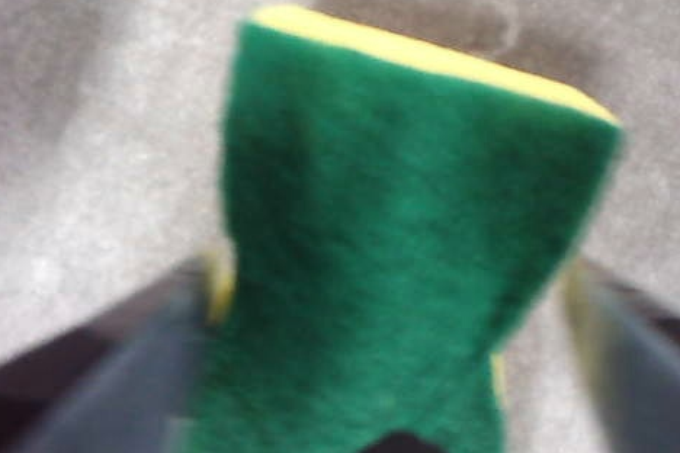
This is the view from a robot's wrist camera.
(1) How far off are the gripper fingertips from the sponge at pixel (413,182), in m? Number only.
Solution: 0.033
